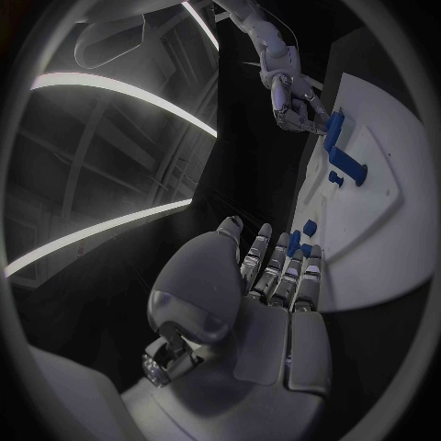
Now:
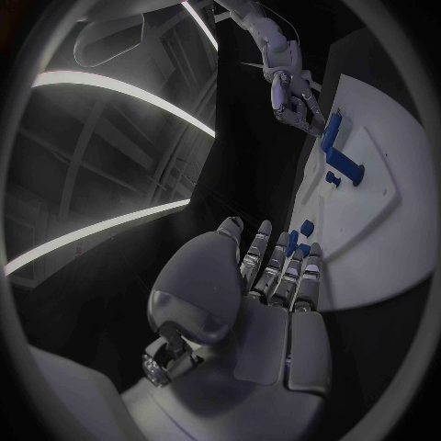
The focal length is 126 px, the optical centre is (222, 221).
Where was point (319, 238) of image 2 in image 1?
[321, 238]
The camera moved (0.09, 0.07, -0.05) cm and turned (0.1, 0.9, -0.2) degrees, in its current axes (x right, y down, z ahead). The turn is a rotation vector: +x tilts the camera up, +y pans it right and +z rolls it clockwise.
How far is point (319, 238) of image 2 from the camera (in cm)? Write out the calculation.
Match in image 1: (321, 238)
Lens distortion: too large to triangulate
Estimated depth ≈ 13.2 cm
